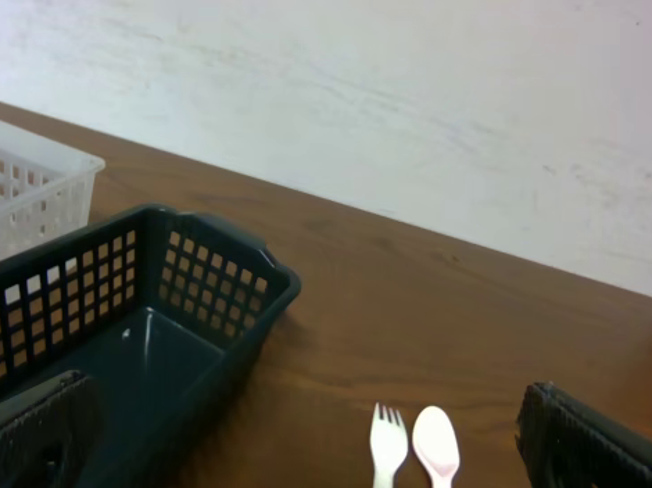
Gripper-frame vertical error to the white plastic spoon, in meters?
0.182 m down
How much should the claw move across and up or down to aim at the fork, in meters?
0.057 m to the right; 0.175 m down
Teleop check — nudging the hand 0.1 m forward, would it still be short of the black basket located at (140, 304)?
yes
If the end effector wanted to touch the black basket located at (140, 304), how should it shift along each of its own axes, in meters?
0.126 m to the left; 0.110 m down; 0.220 m forward
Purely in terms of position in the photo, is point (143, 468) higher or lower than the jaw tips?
lower
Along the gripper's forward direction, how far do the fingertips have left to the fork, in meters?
0.166 m
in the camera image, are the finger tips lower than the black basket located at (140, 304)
yes
